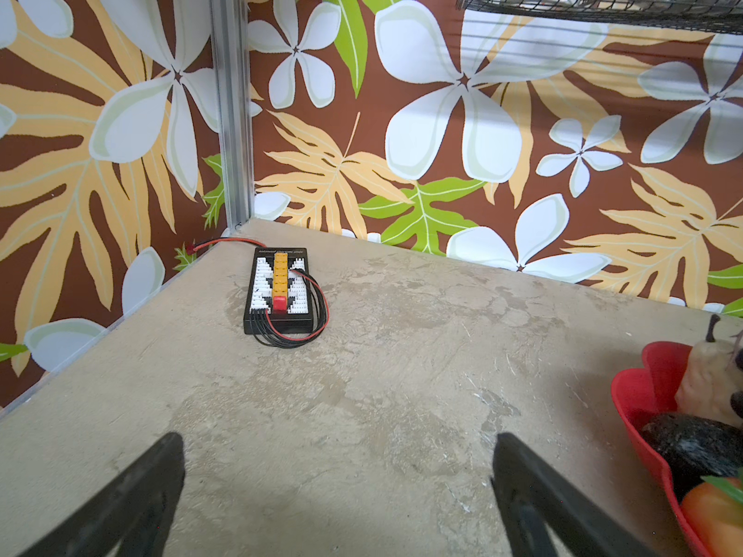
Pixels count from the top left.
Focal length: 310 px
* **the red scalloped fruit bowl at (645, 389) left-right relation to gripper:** right
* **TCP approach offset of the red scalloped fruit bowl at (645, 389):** 10.9 cm
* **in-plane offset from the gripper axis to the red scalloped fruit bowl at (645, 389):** right: 23.2 cm, down: 8.9 cm
